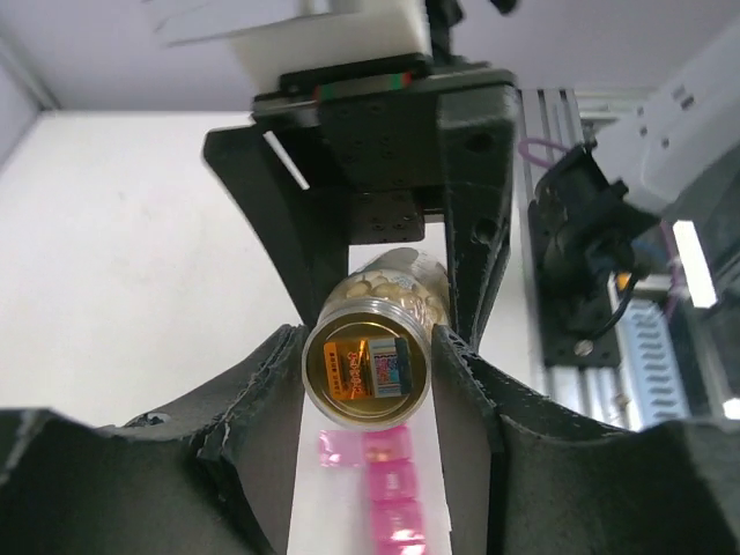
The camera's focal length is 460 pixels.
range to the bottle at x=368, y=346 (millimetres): 134
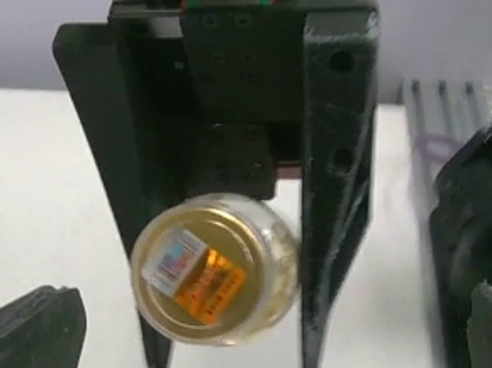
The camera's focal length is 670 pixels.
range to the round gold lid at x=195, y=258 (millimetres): 184
